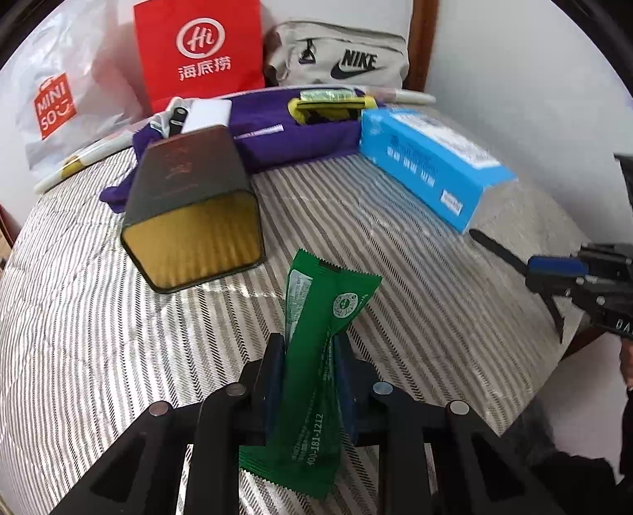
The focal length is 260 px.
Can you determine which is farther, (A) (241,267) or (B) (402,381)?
(A) (241,267)

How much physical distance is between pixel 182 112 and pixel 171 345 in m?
0.275

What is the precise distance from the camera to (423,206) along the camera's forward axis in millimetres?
224

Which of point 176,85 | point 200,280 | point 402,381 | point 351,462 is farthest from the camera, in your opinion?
point 176,85

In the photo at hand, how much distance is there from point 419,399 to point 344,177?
0.207 m

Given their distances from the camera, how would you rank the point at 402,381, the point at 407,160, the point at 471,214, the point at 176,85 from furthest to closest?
the point at 176,85 → the point at 407,160 → the point at 471,214 → the point at 402,381

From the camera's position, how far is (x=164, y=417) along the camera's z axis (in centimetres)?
5.7

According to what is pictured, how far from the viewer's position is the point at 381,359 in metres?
0.132

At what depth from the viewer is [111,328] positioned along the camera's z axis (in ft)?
0.418

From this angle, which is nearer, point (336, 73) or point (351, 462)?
point (351, 462)

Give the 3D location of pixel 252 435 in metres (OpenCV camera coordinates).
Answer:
(-0.019, 0.053, 0.061)

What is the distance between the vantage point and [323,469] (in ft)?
0.287

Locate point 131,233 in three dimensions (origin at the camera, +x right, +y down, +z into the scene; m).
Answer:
(-0.095, -0.014, 0.108)

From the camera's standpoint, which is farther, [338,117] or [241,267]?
[338,117]

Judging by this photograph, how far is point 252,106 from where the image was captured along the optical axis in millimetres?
356

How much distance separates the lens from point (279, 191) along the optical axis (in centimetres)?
22.7

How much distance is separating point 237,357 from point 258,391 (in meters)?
0.058

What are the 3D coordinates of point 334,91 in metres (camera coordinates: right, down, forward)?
(0.025, -0.217, 0.283)

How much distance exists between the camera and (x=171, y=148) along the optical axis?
158 mm

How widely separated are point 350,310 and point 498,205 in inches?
7.97

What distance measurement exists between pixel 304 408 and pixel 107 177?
0.373 meters

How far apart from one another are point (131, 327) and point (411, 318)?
0.597 feet

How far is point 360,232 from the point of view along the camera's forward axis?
19.5 cm
